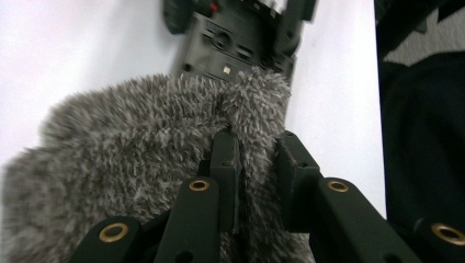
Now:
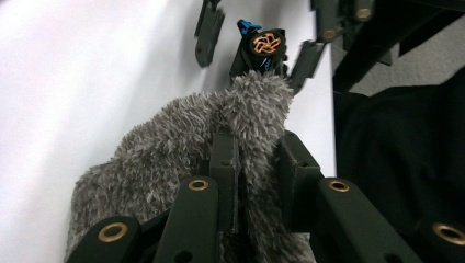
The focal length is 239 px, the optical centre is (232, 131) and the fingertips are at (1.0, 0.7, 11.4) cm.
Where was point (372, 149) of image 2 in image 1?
[417, 124]
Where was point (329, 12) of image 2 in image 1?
out of view
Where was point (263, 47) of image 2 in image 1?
out of view
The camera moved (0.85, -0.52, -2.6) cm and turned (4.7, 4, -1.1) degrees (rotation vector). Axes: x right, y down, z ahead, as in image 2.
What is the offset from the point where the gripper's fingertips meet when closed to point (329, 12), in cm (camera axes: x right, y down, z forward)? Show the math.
In image 1: out of view, so can't triangulate
Depth by eye ≈ 14.4 cm
Right of the camera = (x - centre x) * depth / focal length = (329 - 232) * 14.4 / 239 = 5.8 cm
Down from the camera = (y - centre y) * depth / focal length = (12 - 131) * 14.4 / 239 = -7.2 cm
From the fingertips = (right, down, depth) - fingertips = (5.8, -7.2, 14.4) - (1.0, 0.7, 11.4) = (4.8, -7.9, 3.0) cm
Is that point where the fingertips would close? no
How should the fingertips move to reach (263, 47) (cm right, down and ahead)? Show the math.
In image 1: out of view, so can't triangulate
Depth by eye ≈ 14.2 cm
Right of the camera = (x - centre x) * depth / focal length = (263 - 232) * 14.2 / 239 = 1.8 cm
Down from the camera = (y - centre y) * depth / focal length = (47 - 131) * 14.2 / 239 = -5.0 cm
From the fingertips = (right, down, depth) - fingertips = (1.8, -5.0, 14.2) - (1.0, 0.7, 11.4) = (0.8, -5.7, 2.8) cm
Is that point where the fingertips would close? no
